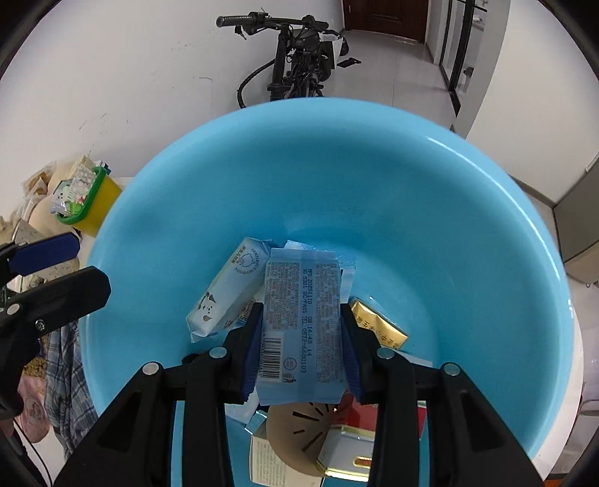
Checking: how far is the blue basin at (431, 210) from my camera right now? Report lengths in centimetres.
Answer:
8.7 centimetres
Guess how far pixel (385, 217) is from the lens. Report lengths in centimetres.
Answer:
11.1 centimetres
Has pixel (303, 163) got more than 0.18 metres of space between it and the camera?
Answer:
No
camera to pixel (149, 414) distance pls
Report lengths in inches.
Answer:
1.6 inches
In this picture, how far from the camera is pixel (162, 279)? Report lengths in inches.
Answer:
5.6 inches
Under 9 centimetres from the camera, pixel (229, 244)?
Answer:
No
